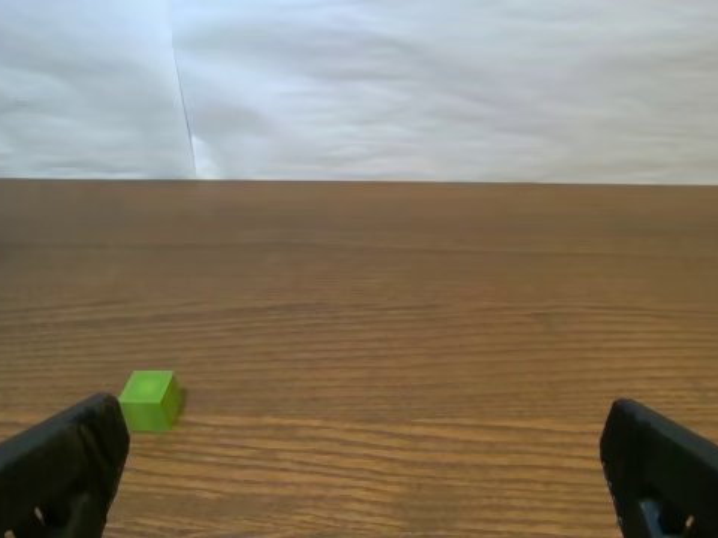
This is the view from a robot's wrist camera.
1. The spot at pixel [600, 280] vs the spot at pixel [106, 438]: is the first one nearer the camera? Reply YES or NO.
NO.
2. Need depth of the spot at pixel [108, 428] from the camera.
3.6in or so.
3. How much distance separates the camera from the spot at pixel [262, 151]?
24.5in.
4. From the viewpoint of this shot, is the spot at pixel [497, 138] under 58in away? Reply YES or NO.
YES.
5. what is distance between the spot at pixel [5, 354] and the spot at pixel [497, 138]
Estimated: 21.4in.
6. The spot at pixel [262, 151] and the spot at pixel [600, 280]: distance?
Estimated: 16.4in.
